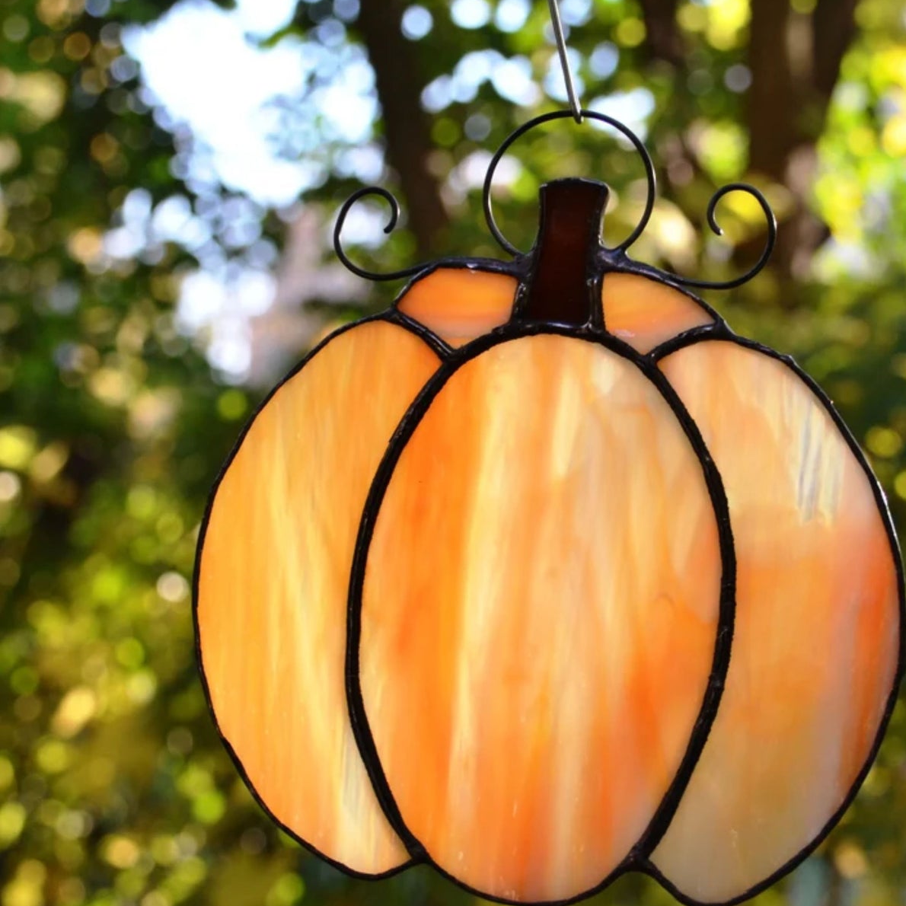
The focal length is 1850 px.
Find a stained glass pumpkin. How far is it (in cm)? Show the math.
Pixel: (553, 587)
Endpoints: (212, 510), (900, 664)
Size in pixels = √((900 - 212)² + (664 - 510)²) = 705 px
Real size ≈ 14.1 cm
Distance = focal length · real size / size in pixels = 1850 · 14.1 / 705 = 37.0 cm
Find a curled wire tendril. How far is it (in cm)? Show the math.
Pixel: (719, 231)
Endpoints: (714, 288), (756, 188)
Size in pixels = √((756 - 714)² + (288 - 188)²) = 108 px
Real size ≈ 2.2 cm
Distance = focal length · real size / size in pixels = 1850 · 2.2 / 108 = 37.7 cm
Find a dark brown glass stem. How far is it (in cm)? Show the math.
Pixel: (566, 253)
Endpoints: (555, 322), (578, 178)
Size in pixels = √((578 - 555)² + (322 - 178)²) = 146 px
Real size ≈ 3.0 cm
Distance = focal length · real size / size in pixels = 1850 · 3.0 / 146 = 38.0 cm
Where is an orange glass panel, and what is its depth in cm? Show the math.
Pixel: (540, 616)
Endpoints: (514, 898), (563, 339)
Size in pixels = √((563 - 514)² + (898 - 339)²) = 561 px
Real size ≈ 11.1 cm
Distance = focal length · real size / size in pixels = 1850 · 11.1 / 561 = 36.6 cm
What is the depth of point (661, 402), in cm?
36.8
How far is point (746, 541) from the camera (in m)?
0.37
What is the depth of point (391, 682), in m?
0.37
